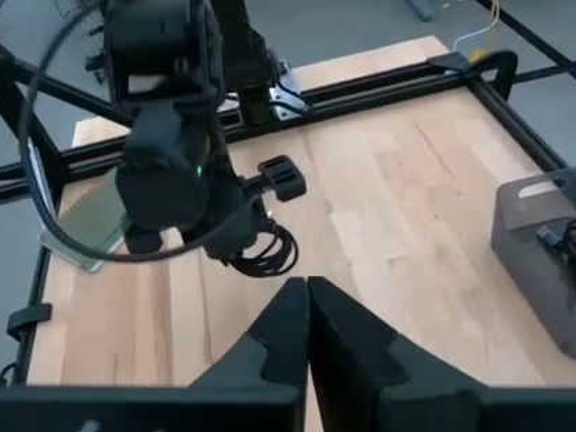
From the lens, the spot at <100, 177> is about 75.1 centimetres away.
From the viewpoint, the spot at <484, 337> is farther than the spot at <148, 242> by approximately 8.4 centimetres.
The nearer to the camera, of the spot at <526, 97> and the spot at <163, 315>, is the spot at <163, 315>.
